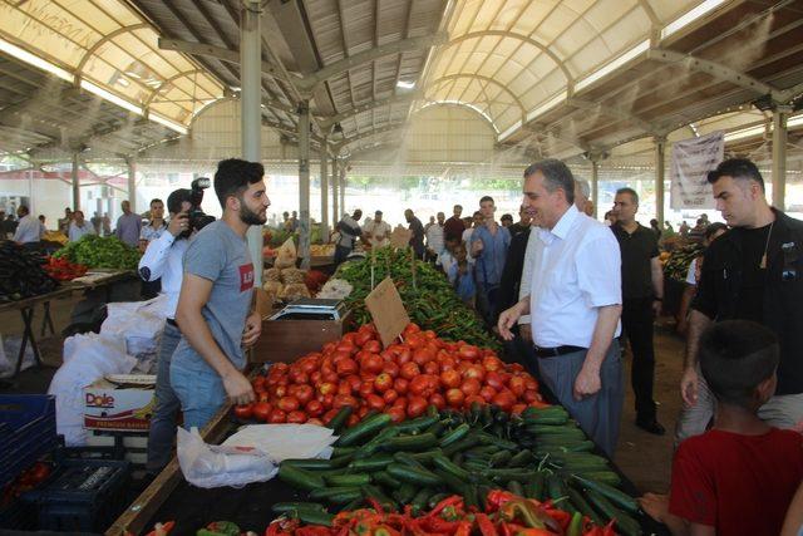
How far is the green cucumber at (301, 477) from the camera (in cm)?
210.0
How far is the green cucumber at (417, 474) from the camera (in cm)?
204.5
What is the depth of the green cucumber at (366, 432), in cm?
250.2
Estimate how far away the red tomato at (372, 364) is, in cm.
321.3
